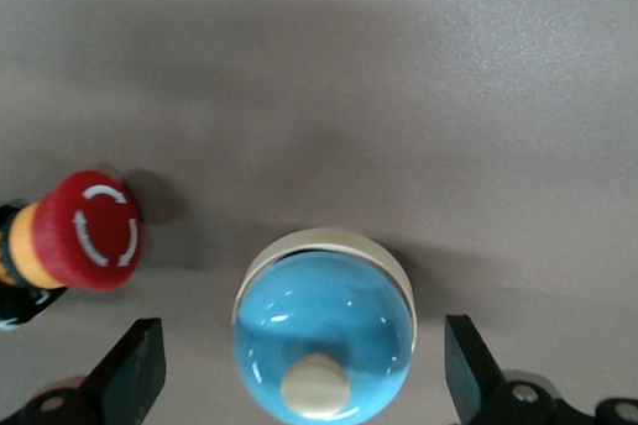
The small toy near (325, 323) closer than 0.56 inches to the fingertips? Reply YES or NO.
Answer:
NO
